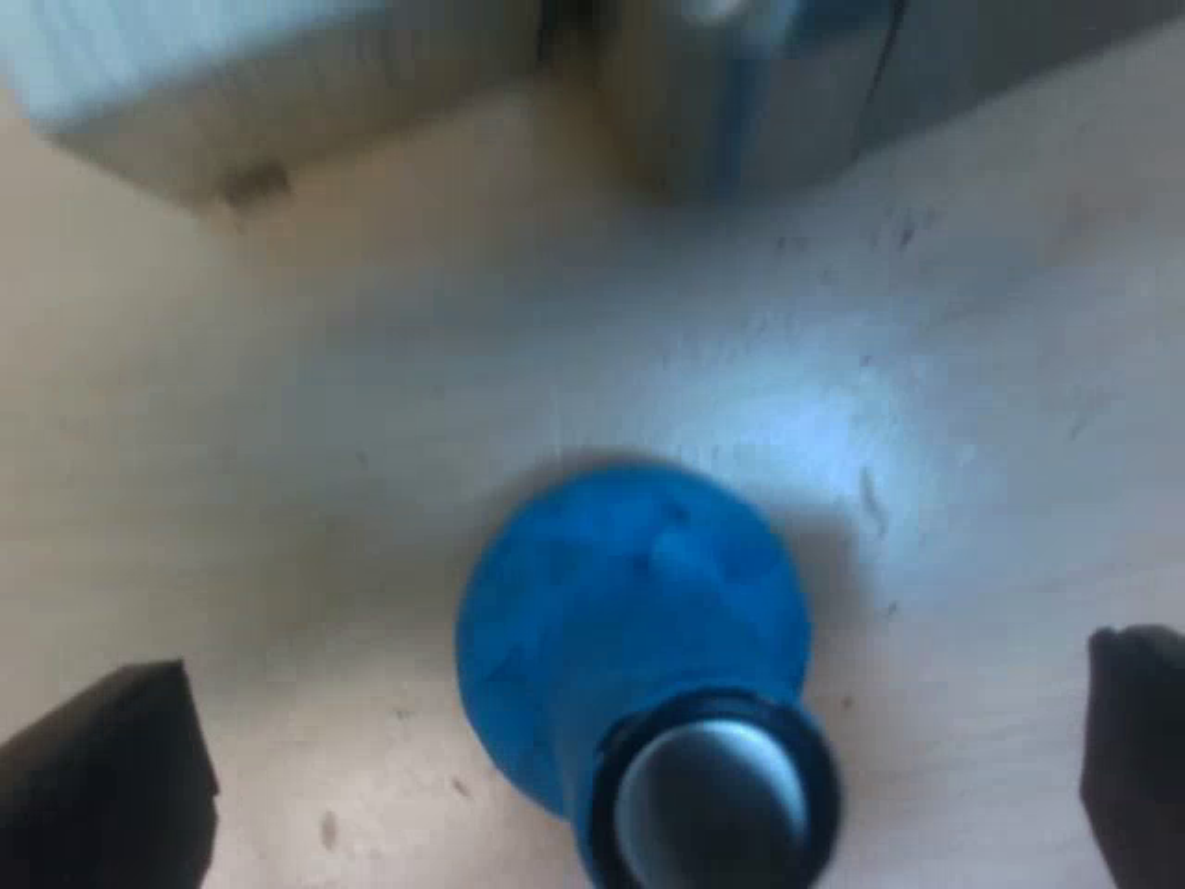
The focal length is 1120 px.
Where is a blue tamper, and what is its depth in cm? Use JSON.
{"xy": [636, 621], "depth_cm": 12.8}
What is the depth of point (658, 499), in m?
0.15
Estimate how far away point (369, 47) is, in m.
0.11
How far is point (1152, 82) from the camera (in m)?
0.16
